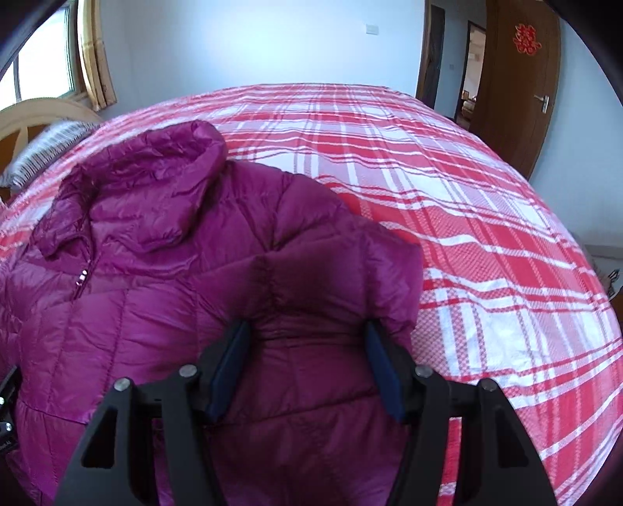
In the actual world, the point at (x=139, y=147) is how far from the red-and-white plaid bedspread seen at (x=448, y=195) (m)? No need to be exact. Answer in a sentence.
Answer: distance from the point at (x=139, y=147) to the red-and-white plaid bedspread seen at (x=448, y=195) is roughly 0.31 m
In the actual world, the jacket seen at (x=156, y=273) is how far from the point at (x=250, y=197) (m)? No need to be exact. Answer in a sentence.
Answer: distance from the jacket seen at (x=156, y=273) to the point at (x=250, y=197) is roughly 0.08 m
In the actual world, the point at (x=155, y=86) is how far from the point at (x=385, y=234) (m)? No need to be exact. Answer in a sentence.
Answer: distance from the point at (x=155, y=86) to the point at (x=385, y=234) is roughly 2.26 m
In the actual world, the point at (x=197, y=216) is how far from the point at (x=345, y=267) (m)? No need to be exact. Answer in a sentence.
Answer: distance from the point at (x=197, y=216) to the point at (x=345, y=267) is roughly 0.10 m
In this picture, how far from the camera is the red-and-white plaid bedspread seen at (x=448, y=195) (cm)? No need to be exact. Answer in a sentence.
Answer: In camera coordinates, the red-and-white plaid bedspread seen at (x=448, y=195) has a depth of 20 cm.
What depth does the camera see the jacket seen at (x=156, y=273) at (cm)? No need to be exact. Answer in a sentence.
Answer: Seen from the camera, the jacket seen at (x=156, y=273) lies at a depth of 12 cm.
